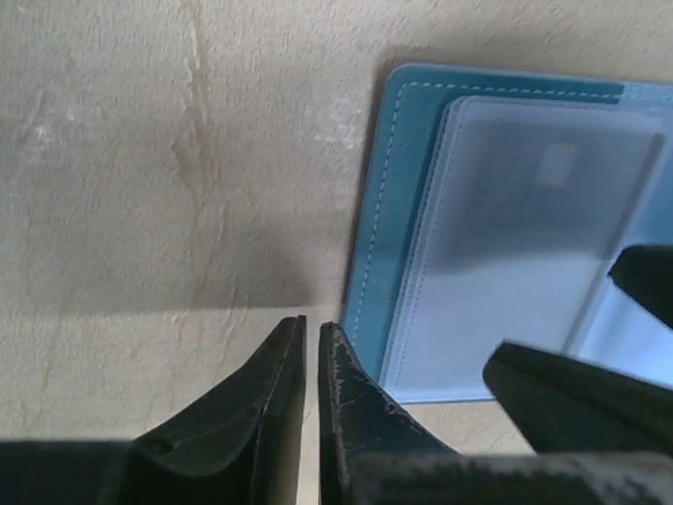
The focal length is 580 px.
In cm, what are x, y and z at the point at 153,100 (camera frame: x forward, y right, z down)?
(12.4, -3.9, -3.3)

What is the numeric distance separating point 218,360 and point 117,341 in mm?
28

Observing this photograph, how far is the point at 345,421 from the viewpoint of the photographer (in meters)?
0.084

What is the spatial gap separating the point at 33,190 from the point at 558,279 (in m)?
0.135

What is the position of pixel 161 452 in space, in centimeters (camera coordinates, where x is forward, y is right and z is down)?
(6.9, -2.0, 2.3)

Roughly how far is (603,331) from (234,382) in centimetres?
12.5

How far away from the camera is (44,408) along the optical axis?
0.547 ft

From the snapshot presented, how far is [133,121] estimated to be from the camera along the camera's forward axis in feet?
0.413

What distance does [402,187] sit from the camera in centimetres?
13.9

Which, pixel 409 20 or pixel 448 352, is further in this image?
pixel 448 352

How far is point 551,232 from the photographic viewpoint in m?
0.153

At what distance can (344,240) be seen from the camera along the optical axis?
0.152 metres

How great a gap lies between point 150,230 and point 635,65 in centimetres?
12.4

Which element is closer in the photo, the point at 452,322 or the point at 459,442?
the point at 452,322

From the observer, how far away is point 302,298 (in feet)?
0.525

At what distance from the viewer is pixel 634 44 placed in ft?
0.442

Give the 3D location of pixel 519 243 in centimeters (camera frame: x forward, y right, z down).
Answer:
(15.3, 4.8, -0.3)

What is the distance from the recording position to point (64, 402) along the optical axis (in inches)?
6.56

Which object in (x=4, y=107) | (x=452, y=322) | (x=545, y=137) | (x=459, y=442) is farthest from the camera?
(x=459, y=442)

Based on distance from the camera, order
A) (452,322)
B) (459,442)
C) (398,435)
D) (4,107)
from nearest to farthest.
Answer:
(398,435), (4,107), (452,322), (459,442)

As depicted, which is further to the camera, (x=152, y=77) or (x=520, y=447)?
(x=520, y=447)

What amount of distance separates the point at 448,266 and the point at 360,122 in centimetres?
4.5

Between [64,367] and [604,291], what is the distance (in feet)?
0.503
